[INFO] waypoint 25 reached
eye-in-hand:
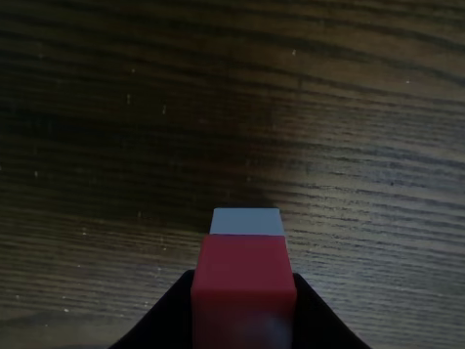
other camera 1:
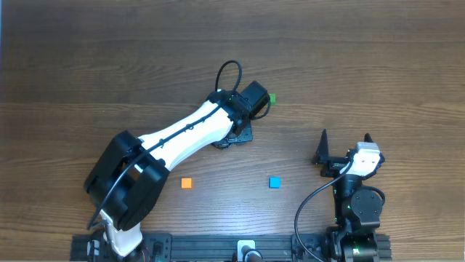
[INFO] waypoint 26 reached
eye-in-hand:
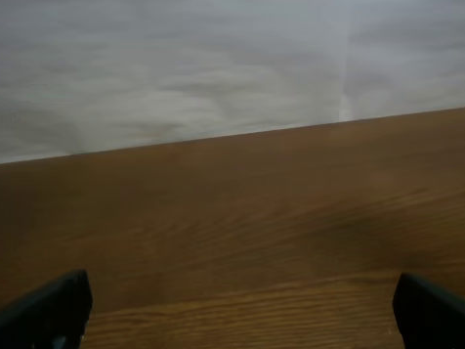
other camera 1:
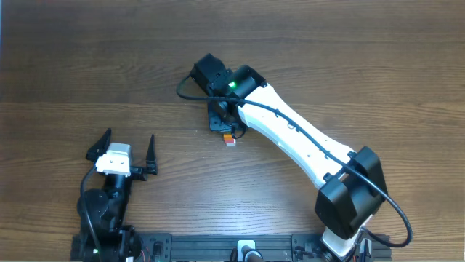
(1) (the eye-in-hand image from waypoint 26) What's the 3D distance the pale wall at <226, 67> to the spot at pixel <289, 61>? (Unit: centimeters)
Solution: 11.8
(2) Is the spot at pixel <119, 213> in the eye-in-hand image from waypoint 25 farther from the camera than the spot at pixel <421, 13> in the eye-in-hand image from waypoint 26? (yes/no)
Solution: no
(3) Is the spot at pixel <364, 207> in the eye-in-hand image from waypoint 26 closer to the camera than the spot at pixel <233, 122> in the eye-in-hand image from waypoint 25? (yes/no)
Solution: no
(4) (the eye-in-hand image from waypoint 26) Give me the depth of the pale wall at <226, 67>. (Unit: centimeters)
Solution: 57.7
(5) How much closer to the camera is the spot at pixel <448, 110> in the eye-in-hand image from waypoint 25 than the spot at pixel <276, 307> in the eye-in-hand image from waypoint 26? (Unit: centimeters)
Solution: 17.5
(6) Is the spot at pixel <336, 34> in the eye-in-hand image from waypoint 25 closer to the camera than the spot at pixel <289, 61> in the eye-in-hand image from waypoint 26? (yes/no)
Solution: yes
